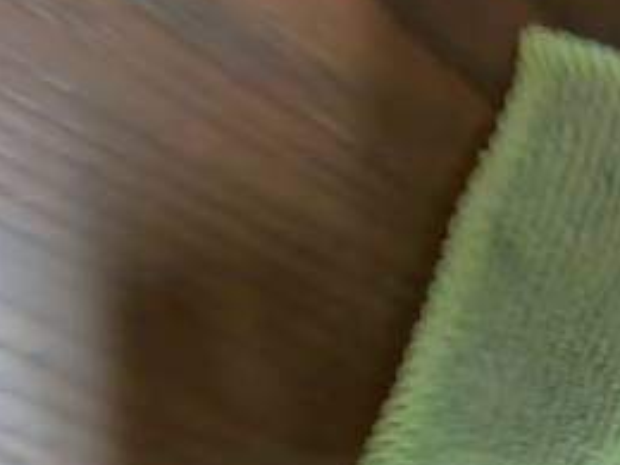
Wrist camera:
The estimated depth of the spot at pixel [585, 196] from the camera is 0.108 metres.
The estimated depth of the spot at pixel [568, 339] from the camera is 0.111 metres.
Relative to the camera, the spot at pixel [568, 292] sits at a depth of 0.109 metres.
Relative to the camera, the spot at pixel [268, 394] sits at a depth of 0.105 metres.
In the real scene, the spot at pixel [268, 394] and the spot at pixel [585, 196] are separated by 0.052 metres, point to point.
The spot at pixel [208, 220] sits 0.100 metres from the camera.
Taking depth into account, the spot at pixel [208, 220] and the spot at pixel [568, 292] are 0.052 metres apart.
